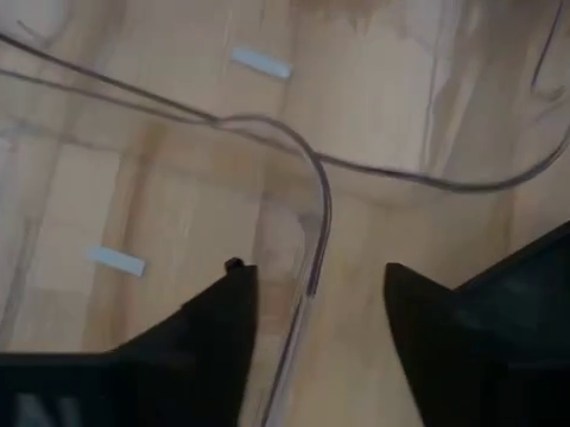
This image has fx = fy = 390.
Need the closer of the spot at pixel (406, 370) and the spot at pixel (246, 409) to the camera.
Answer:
the spot at pixel (406, 370)
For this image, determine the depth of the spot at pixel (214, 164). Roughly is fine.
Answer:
23 centimetres
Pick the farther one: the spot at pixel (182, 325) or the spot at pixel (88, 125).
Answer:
the spot at pixel (88, 125)
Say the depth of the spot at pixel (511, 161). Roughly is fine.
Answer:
21 centimetres
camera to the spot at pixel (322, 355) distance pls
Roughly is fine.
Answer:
21 centimetres
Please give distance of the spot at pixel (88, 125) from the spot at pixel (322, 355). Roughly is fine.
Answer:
20 centimetres
